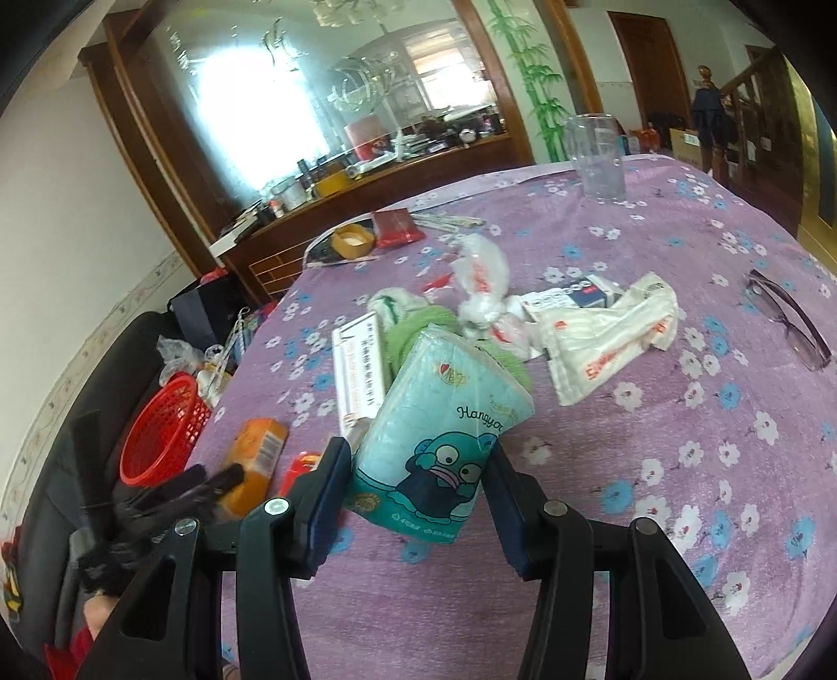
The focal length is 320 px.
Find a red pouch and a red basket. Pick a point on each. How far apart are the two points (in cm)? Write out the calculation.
Red pouch: pixel (396, 227), depth ≈ 54.4 cm
Red basket: pixel (161, 440), depth ≈ 43.8 cm
Gap in the image plane ≈ 57.4 cm
Depth gap = 54.4 - 43.8 = 10.6 cm
Distance = sqrt(gap in the image plane^2 + depth gap^2) = sqrt(57.4^2 + 10.6^2) = 58.4 cm
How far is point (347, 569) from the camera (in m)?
0.181
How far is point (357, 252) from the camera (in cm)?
54.4
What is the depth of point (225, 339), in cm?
116.7
